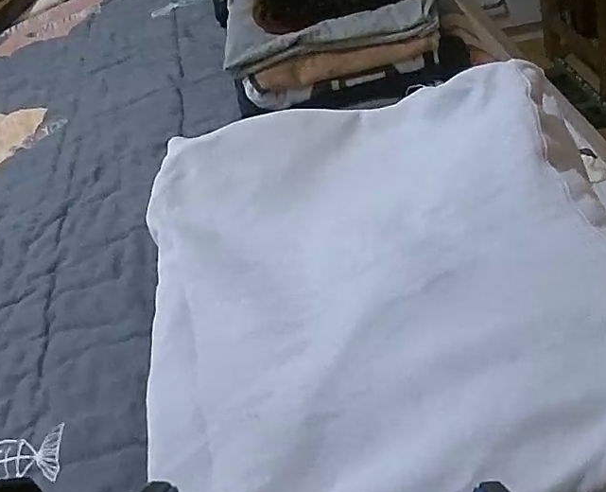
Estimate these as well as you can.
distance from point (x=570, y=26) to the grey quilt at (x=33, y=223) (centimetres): 124.6
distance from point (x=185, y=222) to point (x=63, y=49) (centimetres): 94.0
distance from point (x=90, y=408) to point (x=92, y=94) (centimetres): 62.9
